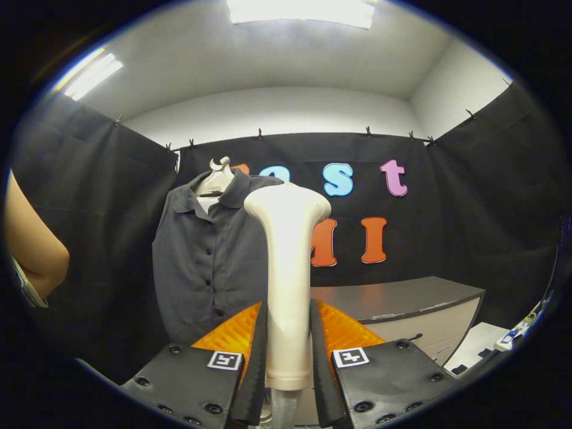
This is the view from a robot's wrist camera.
the steamer at pixel <288, 261> → the spot at <290, 76> length ... 261.6 cm
extra camera distance the spot at <307, 118> compared to the spot at <133, 230> ... 96.9 cm
the grey tabletop at pixel <408, 297> to the spot at <133, 230> dist ... 138.1 cm
the steamer at pixel <288, 261> z distance from camera ... 14.5 cm
additional distance the spot at <290, 76> beyond the spot at <369, 351> ... 176.6 cm
estimated 3D distance, the spot at <274, 161> to the spot at <291, 339> ... 129.0 cm
the grey tabletop at pixel <408, 297> depth (from camera) ... 44.8 cm
